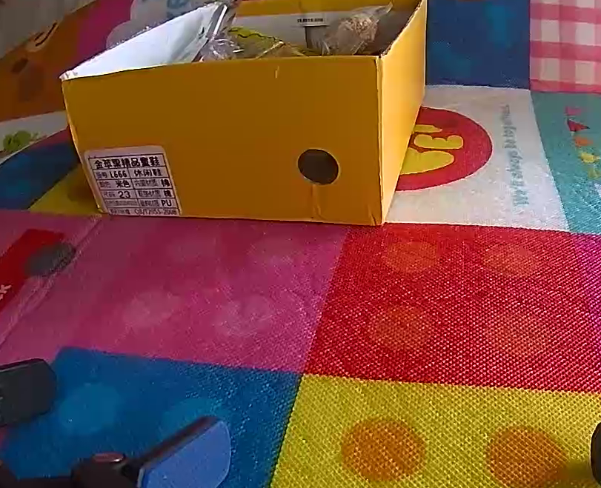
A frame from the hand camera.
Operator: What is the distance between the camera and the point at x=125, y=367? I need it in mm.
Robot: 191
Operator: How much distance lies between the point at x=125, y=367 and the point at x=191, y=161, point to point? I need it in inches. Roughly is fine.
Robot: 4
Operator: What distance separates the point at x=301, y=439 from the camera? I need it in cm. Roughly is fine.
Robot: 16
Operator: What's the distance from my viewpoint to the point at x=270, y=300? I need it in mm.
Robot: 214
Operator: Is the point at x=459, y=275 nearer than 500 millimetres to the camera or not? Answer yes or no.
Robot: Yes
